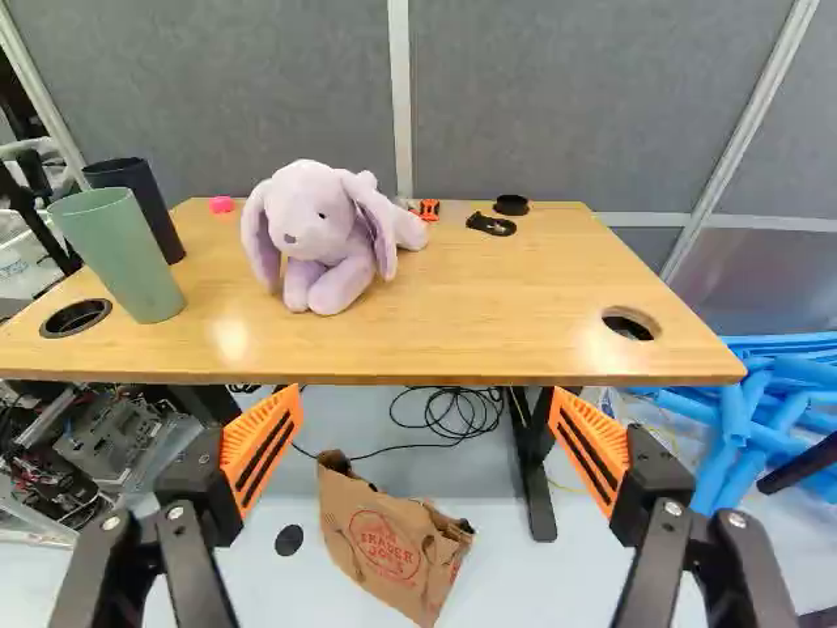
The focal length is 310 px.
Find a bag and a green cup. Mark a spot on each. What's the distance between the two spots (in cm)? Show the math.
Bag: at (390, 547), depth ~ 67.2 cm
Green cup: at (120, 255), depth ~ 36.9 cm
Gap in the image plane ~ 63.1 cm
Depth gap = 67.2 - 36.9 = 30.3 cm
Distance = sqrt(gap in the image plane**2 + depth gap**2) = sqrt(63.1**2 + 30.3**2) = 70.0 cm
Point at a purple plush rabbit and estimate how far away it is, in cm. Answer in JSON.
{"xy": [319, 234], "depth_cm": 38.5}
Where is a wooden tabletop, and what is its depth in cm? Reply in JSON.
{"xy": [471, 319], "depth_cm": 45.7}
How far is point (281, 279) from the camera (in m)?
0.503
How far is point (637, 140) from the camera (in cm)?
77.9
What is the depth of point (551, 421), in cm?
18.5
